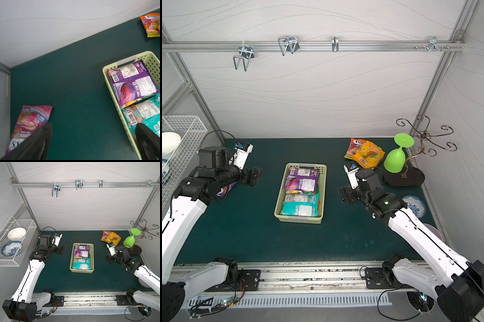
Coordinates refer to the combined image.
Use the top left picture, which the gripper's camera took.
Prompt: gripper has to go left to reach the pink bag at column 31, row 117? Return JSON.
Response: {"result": true}

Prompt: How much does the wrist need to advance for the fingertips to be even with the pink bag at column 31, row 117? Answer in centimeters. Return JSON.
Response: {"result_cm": 18.1}

